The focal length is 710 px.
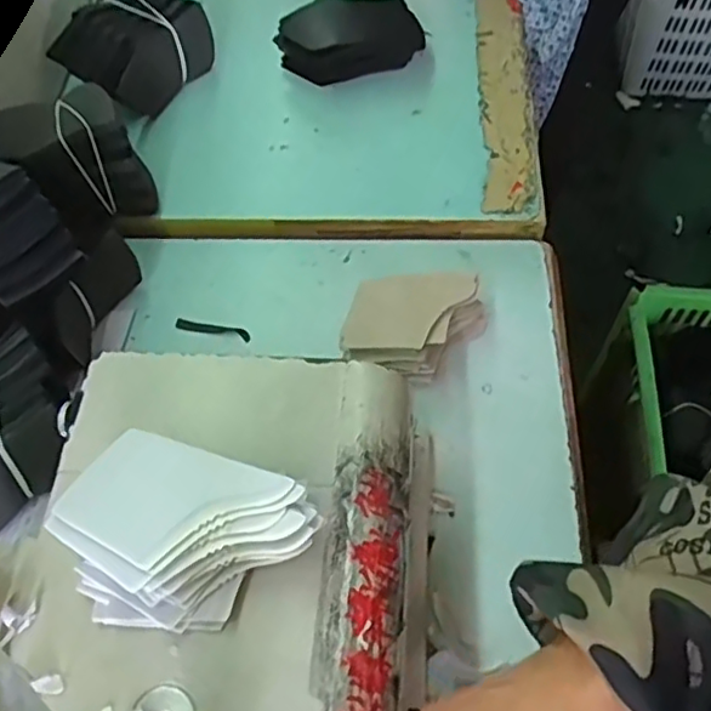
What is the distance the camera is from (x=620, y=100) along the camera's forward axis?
2009 millimetres

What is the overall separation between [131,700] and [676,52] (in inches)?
79.35

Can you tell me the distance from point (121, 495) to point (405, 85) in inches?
23.39

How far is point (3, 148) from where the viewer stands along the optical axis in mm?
647

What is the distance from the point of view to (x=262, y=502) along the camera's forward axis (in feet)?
1.25

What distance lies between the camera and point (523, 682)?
1.081 ft

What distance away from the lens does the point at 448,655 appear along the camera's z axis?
50.7cm

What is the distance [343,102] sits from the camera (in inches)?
31.25

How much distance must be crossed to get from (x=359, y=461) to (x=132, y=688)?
6.91 inches

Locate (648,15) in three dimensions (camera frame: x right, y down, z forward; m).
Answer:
(0.703, -0.817, 1.724)

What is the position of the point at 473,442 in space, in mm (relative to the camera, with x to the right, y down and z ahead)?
(98, 72, 592)

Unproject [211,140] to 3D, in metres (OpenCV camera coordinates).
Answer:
(-0.164, -0.246, 0.805)

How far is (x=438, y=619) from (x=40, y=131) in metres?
0.56

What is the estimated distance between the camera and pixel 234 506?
38.0 cm

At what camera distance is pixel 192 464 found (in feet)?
1.29

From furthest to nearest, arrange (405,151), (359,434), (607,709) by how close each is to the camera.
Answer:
(405,151) > (359,434) > (607,709)

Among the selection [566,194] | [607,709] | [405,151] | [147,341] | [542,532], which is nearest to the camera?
[607,709]

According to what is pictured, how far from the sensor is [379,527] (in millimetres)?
421

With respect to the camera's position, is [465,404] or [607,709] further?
[465,404]

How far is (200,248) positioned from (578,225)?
1234 mm

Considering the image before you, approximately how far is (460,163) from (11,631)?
1.891 ft

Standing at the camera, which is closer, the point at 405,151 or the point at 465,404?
the point at 465,404

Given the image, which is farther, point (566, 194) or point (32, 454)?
point (566, 194)
